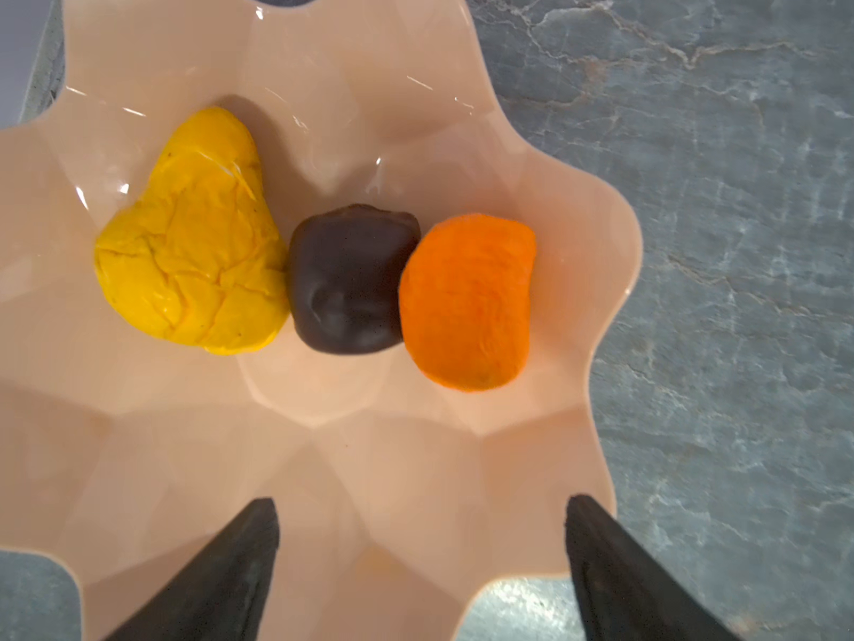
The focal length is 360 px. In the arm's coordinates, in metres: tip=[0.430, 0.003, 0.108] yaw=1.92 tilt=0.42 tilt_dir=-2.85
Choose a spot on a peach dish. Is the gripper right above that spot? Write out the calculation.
Peach dish: pixel (394, 473)
Going straight down, the gripper lands at: (406, 418)
Offset right in the image ≈ -0.005 m
Offset up in the image ≈ -0.024 m
Image right, in the arm's axes = (cos(yaw), sin(yaw)) = (cos(1.92), sin(1.92)) = (-0.342, 0.940)
Image up, in the arm's axes = (-sin(yaw), cos(yaw)) = (-0.940, -0.342)
Move = offset right × image right + offset up × image up = -0.005 × (-0.342, 0.940) + (-0.024) × (-0.940, -0.342) = (0.024, 0.004) m
Target = tip + move = (0.430, 0.003) + (0.024, 0.004) = (0.454, 0.007) m
Distance to move = √(0.024² + 0.004²) = 0.024 m
Lined up (within 0.02 m)? 0.024 ≥ 0.02, so no
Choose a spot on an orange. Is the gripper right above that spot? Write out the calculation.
Orange: pixel (469, 303)
Going straight down, the gripper lands at: (406, 418)
Offset right in the image ≈ 0.018 m
Offset up in the image ≈ 0.053 m
Image right, in the arm's axes = (cos(yaw), sin(yaw)) = (cos(1.92), sin(1.92)) = (-0.342, 0.940)
Image up, in the arm's axes = (-sin(yaw), cos(yaw)) = (-0.940, -0.342)
Move = offset right × image right + offset up × image up = 0.018 × (-0.342, 0.940) + 0.053 × (-0.940, -0.342) = (-0.056, -0.001) m
Target = tip + move = (0.430, 0.003) + (-0.056, -0.001) = (0.374, 0.002) m
Distance to move = √((-0.056)² + (-0.001)²) = 0.056 m
Lined up (within 0.02 m)? 0.056 ≥ 0.02, so no
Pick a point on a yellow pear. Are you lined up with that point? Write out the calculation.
Yellow pear: pixel (195, 243)
Going straight down, the gripper lands at: (406, 418)
Offset right in the image ≈ -0.071 m
Offset up in the image ≈ 0.072 m
Image right, in the arm's axes = (cos(yaw), sin(yaw)) = (cos(1.92), sin(1.92)) = (-0.342, 0.940)
Image up, in the arm's axes = (-sin(yaw), cos(yaw)) = (-0.940, -0.342)
Move = offset right × image right + offset up × image up = -0.071 × (-0.342, 0.940) + 0.072 × (-0.940, -0.342) = (-0.043, -0.091) m
Target = tip + move = (0.430, 0.003) + (-0.043, -0.091) = (0.387, -0.088) m
Distance to move = √((-0.043)² + (-0.091)²) = 0.101 m
Lined up (within 0.02 m)? 0.101 ≥ 0.02, so no
